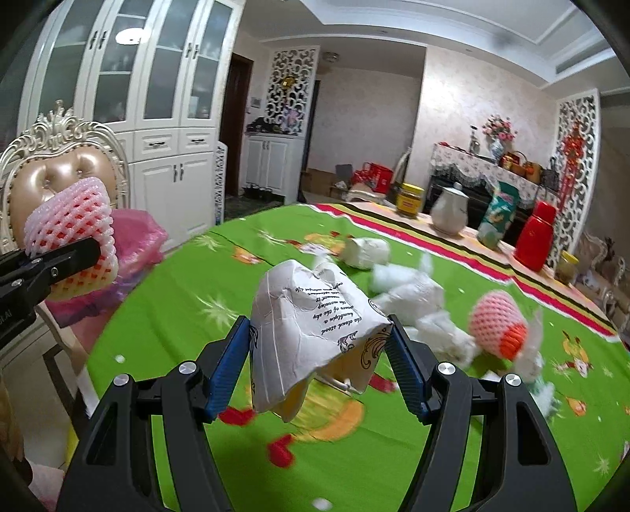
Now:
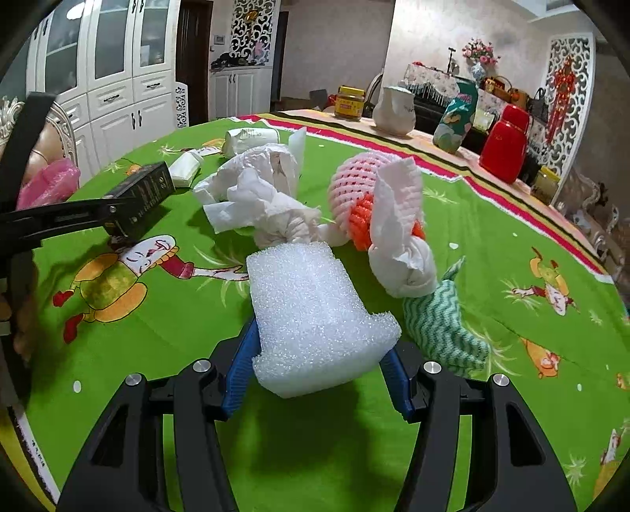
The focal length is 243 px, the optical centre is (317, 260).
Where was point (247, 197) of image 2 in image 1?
[436, 330]
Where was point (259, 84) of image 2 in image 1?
[291, 155]
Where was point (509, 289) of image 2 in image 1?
[554, 367]
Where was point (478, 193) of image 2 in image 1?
[523, 292]
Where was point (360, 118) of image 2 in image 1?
[417, 215]
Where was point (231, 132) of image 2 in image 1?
[357, 241]
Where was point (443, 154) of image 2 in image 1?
[489, 253]
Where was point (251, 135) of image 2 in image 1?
[371, 246]
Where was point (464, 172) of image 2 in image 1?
[509, 271]
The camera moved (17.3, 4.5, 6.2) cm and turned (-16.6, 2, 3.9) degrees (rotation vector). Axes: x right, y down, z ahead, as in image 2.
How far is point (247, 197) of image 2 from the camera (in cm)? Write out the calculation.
Same point in image 1: (436, 330)
Lens distortion: too large to triangulate
Depth by eye ≈ 17.5 cm
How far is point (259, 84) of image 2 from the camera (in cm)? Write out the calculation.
Same point in image 1: (291, 155)
Lens distortion: too large to triangulate
Depth by eye ≈ 246.4 cm
